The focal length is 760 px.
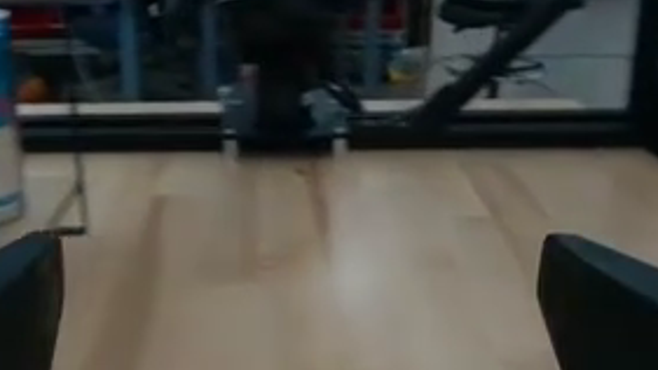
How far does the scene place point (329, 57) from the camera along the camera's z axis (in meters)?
0.747

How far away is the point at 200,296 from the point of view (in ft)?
1.615

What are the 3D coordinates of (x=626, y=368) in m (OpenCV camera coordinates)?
(0.035, 0.022, 0.096)

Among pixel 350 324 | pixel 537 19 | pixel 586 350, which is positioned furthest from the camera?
pixel 537 19

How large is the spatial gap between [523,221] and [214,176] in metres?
0.271

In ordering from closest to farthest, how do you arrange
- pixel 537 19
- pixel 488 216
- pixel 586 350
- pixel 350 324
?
pixel 586 350 → pixel 350 324 → pixel 488 216 → pixel 537 19

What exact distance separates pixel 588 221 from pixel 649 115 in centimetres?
21.8

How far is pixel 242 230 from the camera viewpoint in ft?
1.940

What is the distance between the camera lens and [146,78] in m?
3.505

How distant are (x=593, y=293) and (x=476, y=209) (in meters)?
0.544

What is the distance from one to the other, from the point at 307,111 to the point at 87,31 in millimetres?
2870

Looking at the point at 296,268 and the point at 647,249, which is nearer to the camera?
the point at 296,268

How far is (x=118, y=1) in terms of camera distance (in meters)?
3.154

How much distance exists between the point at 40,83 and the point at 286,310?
2.858 metres

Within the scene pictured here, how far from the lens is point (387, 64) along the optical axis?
3792 mm

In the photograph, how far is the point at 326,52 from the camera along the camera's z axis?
0.742 meters

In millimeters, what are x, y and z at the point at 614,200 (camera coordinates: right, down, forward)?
(239, 12, 669)

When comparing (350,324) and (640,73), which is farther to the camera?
(640,73)

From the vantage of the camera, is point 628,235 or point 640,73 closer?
point 628,235

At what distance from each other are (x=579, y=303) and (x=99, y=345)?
1.241 feet

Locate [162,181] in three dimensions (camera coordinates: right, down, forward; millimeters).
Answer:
(-153, -4, 685)

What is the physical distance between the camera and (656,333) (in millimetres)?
91

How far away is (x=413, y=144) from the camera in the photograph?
30.92 inches
